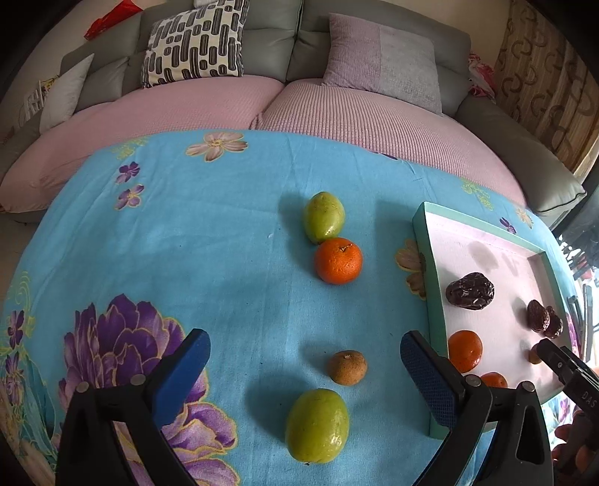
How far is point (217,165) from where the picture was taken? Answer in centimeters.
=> 24.9 centimeters
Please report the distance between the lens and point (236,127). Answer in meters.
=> 0.369 meters
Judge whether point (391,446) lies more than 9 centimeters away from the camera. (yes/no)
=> yes
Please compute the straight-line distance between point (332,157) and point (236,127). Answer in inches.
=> 8.8 inches
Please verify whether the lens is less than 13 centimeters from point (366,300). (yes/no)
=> no
